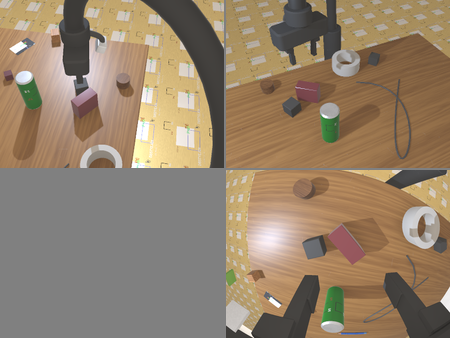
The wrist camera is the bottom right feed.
<question>I'm trying to tell which is farther from the camera, the spot at pixel (399, 322) or the cylinder seen at (304, 189).</question>
<answer>the spot at pixel (399, 322)</answer>
<question>what's the real distance the block seen at (440, 245) to the cube seen at (315, 247)</question>
<answer>36.5 centimeters</answer>
<question>Which one is deeper in the image, the box seen at (346, 244) or the spot at pixel (382, 285)?</question>
<answer>the spot at pixel (382, 285)</answer>
